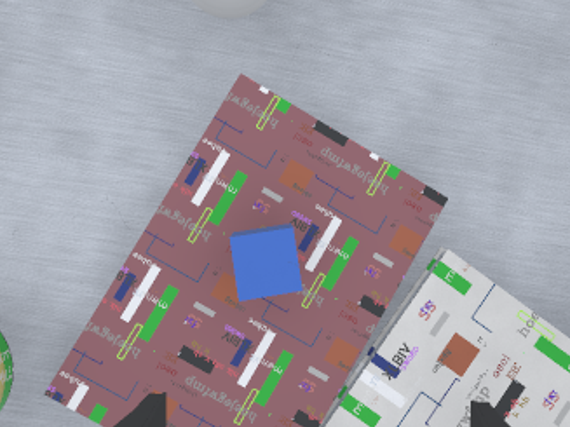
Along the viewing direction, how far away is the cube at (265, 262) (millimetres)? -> Somewhere near 248 mm.
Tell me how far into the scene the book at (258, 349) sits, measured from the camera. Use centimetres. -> Depth: 27.7 cm.
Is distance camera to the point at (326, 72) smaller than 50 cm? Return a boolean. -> true
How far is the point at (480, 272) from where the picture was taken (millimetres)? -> 283 mm or so.
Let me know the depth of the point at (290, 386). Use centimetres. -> Depth: 27.9 cm.
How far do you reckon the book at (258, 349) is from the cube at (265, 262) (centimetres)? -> approx 5.3 cm
